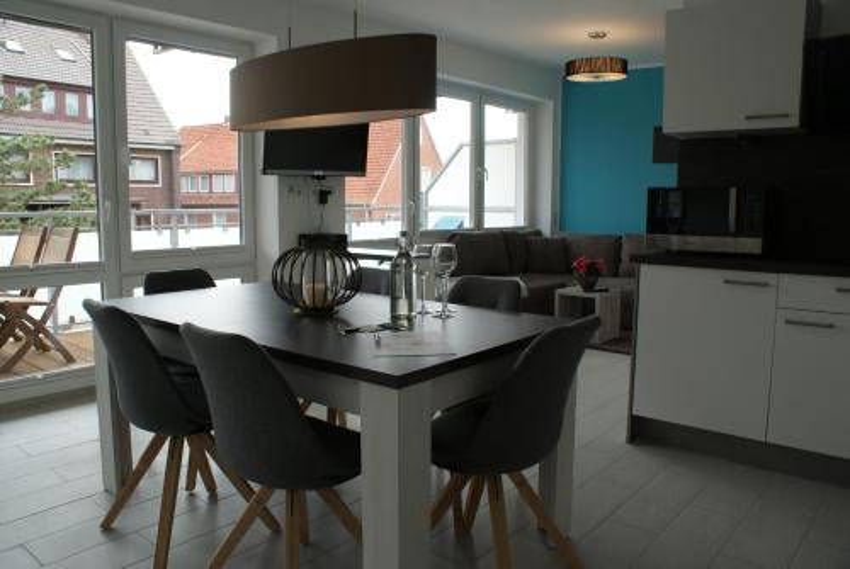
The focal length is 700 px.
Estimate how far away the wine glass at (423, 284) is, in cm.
253.0
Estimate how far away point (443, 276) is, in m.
2.484
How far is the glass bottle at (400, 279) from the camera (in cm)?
235.4
